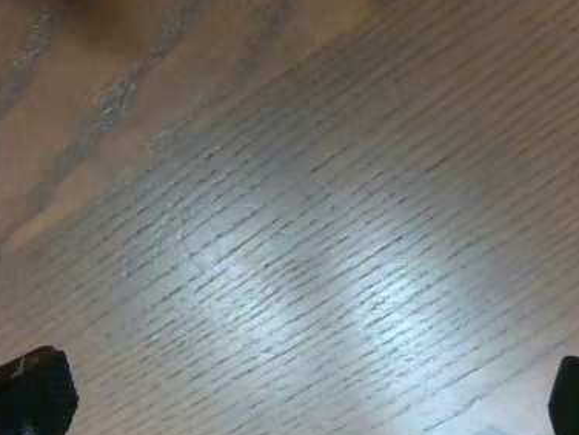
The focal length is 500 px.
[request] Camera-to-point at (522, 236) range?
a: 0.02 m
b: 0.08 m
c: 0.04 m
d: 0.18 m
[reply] d
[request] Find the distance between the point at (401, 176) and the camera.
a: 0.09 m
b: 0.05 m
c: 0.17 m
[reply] c
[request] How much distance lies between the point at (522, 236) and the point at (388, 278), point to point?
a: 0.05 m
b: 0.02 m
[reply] a
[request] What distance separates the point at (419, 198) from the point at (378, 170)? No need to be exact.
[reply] 0.02 m
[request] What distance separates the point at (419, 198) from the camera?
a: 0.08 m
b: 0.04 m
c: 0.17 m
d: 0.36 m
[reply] c
